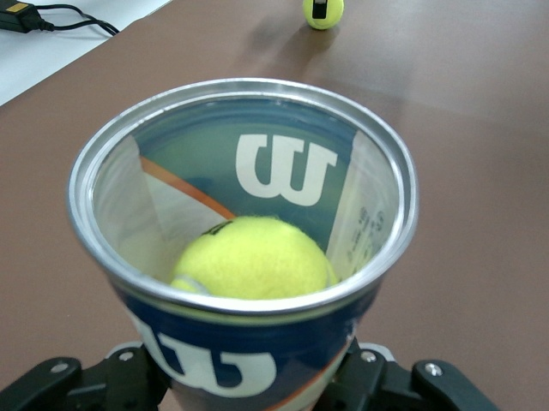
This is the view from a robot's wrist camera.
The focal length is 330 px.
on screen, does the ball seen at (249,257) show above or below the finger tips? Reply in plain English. The ball seen at (249,257) appears above the finger tips in the 2D image.
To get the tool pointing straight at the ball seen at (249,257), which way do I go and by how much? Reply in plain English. About 1 millimeter to the left and 45 millimeters up.
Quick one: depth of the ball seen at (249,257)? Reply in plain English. Depth: 137 millimeters.
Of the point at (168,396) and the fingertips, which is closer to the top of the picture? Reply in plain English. The fingertips are closer to the top edge than the point at (168,396).
